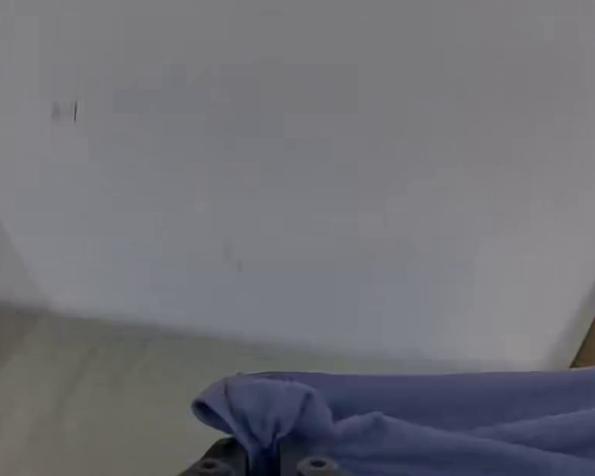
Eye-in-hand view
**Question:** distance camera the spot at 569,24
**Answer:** 71.1 cm

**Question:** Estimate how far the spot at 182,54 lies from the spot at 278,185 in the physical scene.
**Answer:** 27.8 cm

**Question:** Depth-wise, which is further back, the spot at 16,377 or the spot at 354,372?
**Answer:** The spot at 354,372

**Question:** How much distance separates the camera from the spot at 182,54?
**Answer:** 66.2 cm

